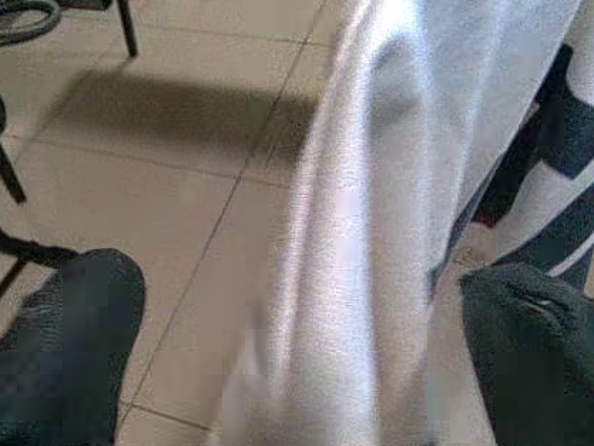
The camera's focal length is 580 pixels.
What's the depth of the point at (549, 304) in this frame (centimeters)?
Around 8.0 cm.
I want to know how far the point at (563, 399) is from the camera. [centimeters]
Around 7.4 cm.
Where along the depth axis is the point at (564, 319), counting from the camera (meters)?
Around 0.077 m.
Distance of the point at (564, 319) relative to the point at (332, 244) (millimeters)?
Around 52 mm.
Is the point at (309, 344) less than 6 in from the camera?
Yes.
